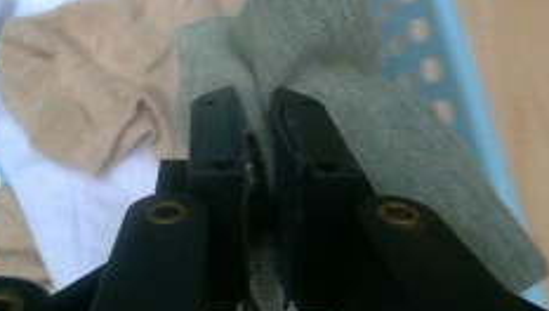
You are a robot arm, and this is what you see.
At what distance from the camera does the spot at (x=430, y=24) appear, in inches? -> Depth: 7.2 in.
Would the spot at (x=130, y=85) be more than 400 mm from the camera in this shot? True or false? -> False.
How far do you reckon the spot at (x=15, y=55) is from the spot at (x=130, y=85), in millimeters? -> Looks like 51 mm.
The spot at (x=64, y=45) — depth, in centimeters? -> Estimated at 20.1 cm.
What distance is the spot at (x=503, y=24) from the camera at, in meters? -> 0.281 m, roughly.
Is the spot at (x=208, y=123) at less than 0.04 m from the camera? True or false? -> False.
